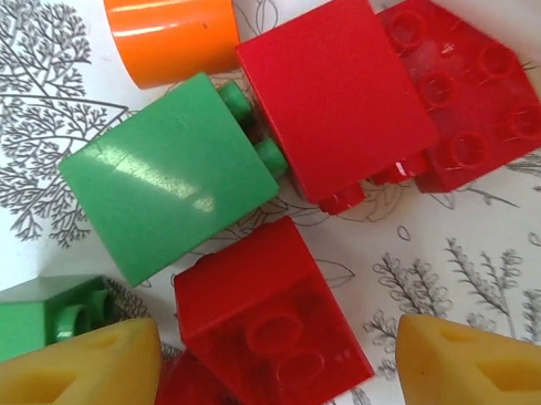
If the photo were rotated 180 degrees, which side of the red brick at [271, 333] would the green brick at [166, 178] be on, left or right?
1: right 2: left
1
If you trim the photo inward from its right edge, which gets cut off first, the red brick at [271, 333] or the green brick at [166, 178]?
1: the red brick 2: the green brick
1
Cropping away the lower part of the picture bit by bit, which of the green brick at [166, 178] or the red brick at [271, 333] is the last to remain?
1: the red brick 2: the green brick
2
